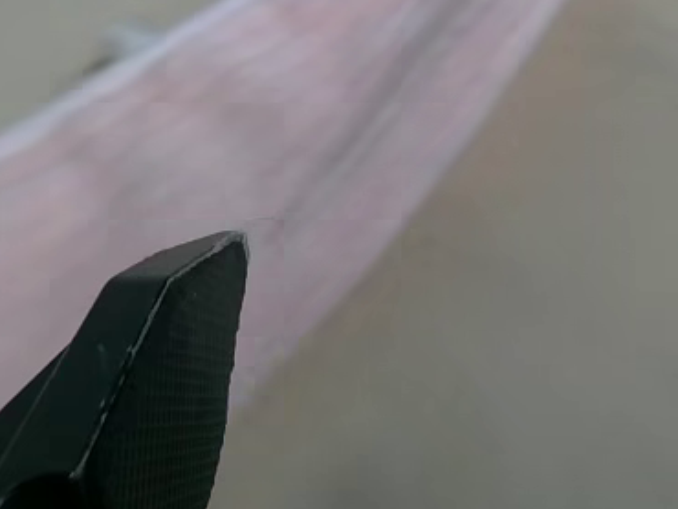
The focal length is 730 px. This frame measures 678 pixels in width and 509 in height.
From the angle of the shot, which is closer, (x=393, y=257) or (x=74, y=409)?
(x=74, y=409)

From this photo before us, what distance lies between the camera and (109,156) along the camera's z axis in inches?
8.41

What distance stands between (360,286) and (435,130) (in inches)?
2.57

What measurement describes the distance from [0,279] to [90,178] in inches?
1.53

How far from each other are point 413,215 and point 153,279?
0.126 metres

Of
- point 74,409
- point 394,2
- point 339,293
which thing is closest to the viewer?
point 74,409

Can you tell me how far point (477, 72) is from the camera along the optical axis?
0.792 feet

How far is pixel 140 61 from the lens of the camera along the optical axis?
25.2 centimetres

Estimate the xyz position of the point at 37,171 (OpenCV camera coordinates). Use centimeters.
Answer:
(-8.5, -2.4, 21.1)

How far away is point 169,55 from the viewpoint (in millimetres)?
254

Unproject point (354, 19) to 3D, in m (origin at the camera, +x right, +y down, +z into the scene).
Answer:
(0.006, -0.089, 0.267)

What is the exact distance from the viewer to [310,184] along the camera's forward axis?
205mm

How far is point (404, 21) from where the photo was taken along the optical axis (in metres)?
0.265

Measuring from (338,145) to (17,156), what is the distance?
0.307ft

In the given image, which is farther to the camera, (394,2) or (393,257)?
(394,2)

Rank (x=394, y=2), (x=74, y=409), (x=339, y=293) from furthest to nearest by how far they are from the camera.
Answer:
1. (x=394, y=2)
2. (x=339, y=293)
3. (x=74, y=409)

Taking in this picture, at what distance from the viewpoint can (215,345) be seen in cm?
9.1

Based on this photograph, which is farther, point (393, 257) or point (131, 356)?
point (393, 257)

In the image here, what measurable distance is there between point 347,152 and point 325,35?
0.068m

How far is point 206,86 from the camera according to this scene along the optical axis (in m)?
0.239

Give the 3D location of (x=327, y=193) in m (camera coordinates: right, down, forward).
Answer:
(-0.003, -0.017, 0.203)

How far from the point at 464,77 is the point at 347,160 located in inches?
2.29

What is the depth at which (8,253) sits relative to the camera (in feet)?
0.618
